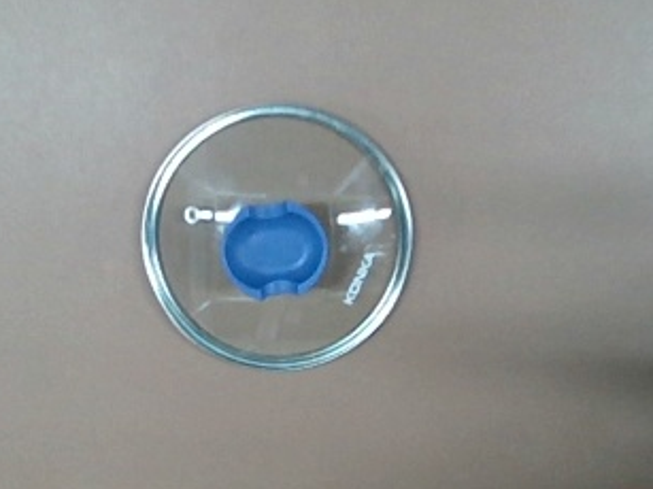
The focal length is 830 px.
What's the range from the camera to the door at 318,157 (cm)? not in frame
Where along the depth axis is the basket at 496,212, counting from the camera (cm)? basket not found
